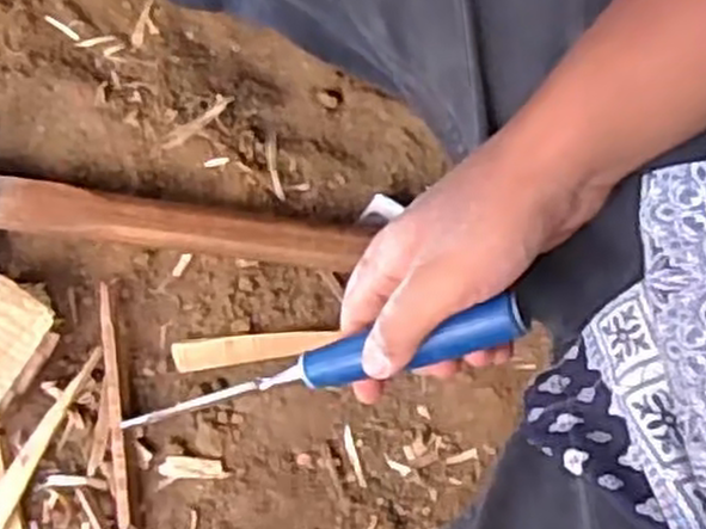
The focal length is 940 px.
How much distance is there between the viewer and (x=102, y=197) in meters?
0.531

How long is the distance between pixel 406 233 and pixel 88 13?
0.976 ft

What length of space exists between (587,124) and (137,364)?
28.8cm

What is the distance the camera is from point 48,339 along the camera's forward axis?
1.679ft

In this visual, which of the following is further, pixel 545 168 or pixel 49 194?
pixel 49 194

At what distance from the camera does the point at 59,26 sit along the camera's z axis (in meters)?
0.579

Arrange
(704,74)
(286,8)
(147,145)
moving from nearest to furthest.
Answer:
(704,74), (286,8), (147,145)

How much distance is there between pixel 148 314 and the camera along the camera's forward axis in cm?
54.0

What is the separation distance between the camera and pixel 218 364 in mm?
525

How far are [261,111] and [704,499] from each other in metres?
0.342

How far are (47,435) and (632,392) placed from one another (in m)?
0.312

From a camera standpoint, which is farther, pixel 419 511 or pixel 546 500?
pixel 419 511

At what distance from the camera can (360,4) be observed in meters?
0.449

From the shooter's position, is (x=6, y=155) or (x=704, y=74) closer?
(x=704, y=74)

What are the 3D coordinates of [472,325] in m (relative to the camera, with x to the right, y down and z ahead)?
(0.051, 0.027, 0.423)

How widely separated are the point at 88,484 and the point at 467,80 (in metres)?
0.296

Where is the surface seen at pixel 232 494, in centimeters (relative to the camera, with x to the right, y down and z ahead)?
(-6.7, 12.6, 51.3)

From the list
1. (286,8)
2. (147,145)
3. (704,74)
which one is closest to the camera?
(704,74)

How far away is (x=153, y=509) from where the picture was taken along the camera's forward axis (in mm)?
514

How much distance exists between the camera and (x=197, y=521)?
1.669 ft

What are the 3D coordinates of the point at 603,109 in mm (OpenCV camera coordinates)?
(97, -61, 381)

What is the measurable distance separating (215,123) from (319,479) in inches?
8.64

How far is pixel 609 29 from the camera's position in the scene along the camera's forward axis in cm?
38.4
